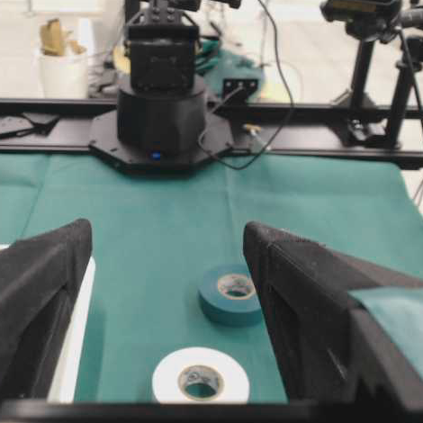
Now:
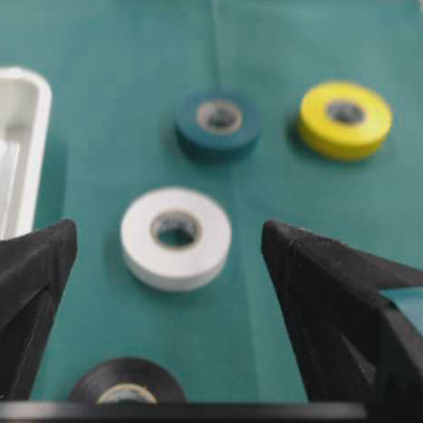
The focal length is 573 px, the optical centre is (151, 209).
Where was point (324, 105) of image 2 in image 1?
hidden
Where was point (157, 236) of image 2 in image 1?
[184, 388]
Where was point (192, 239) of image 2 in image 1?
[214, 392]
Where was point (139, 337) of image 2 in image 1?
out of view
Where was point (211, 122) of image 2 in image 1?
[230, 291]
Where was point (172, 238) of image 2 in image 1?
[197, 390]
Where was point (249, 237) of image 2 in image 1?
[266, 391]
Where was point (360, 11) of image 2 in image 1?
[354, 201]
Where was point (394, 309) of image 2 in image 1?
on the gripper
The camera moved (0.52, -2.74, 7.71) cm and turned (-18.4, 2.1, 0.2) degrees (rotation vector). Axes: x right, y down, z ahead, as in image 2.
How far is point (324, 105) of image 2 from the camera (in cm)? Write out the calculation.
Match in image 1: hidden, so can't triangulate
Depth ≈ 48.8 cm
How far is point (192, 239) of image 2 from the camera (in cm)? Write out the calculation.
Match in image 1: (214, 392)
Lens distortion: small
Without the rotation = (214, 392) rotated by (18.4, -2.1, -0.2) degrees = (190, 202)
Parallax in y = 202 - 239 = -37 px
Pixels from centre = 202 - 209 = -7 px
Depth = (focal length × move down - pixels from centre × move ahead) / parallax = (573 × (-2.74) - (-7) × 7.71) / (-37) = (-1570.02 - (-53.97)) / (-37) = -1516.05 / (-37) = 41.0 cm
